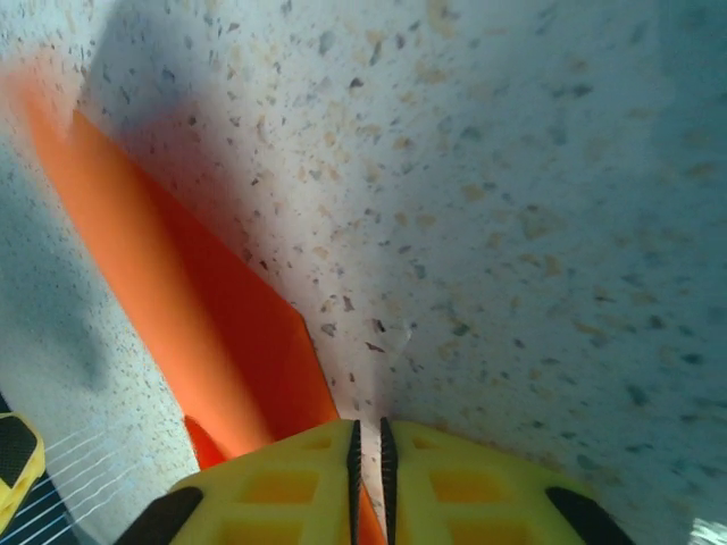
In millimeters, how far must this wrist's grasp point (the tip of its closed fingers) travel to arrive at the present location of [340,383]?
15

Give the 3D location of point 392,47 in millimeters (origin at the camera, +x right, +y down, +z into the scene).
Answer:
(4, -33, 63)

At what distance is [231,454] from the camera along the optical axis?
0.486ft

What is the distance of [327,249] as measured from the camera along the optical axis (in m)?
0.086

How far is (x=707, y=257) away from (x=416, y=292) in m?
0.041

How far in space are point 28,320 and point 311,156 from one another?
0.293 meters

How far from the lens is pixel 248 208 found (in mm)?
97

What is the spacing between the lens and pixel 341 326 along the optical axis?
0.304 feet

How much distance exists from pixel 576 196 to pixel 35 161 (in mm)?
191

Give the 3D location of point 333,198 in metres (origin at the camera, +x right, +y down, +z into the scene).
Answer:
(-0.006, -0.014, 0.080)

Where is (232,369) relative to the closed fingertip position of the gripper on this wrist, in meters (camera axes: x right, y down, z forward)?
(-0.039, -0.009, 0.032)

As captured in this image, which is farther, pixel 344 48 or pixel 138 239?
pixel 138 239

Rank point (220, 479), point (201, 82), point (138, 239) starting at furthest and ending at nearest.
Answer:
point (138, 239), point (201, 82), point (220, 479)

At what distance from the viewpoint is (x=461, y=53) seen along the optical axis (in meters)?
0.057

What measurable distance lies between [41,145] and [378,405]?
15.4 centimetres

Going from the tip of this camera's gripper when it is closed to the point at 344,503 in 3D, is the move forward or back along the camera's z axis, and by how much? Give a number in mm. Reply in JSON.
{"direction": "back", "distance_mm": 30}

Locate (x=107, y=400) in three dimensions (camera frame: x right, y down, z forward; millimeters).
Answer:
(-137, 66, 234)

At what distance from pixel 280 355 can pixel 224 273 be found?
0.082ft

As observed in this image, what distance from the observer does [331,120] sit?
7.4 centimetres

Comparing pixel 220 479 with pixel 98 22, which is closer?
pixel 220 479

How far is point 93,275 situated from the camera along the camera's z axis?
174 mm

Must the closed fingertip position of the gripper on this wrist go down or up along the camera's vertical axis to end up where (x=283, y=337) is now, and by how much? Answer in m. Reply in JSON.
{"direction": "up", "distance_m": 0.020}

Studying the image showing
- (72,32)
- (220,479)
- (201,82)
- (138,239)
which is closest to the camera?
(220,479)

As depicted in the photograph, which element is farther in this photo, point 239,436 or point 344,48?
point 239,436

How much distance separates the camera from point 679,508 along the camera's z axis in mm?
62

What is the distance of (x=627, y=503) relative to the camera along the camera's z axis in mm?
67

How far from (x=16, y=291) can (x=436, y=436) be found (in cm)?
29.7
